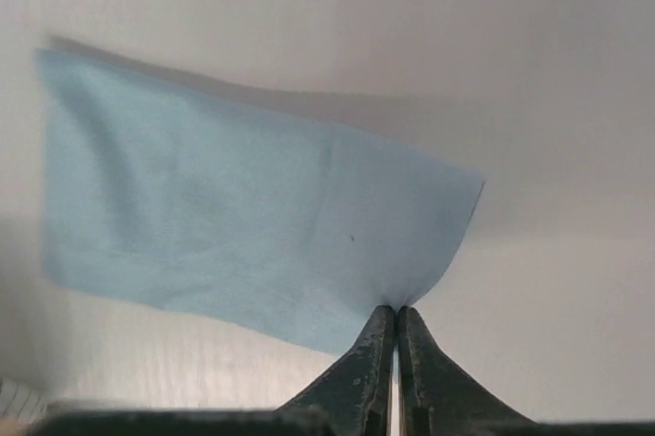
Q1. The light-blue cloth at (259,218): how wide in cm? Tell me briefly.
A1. Best guess: 7.3cm.

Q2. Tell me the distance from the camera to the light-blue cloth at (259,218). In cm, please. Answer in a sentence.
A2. I'd say 16.6cm.

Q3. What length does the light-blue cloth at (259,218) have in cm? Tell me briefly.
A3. 13.2cm end to end.

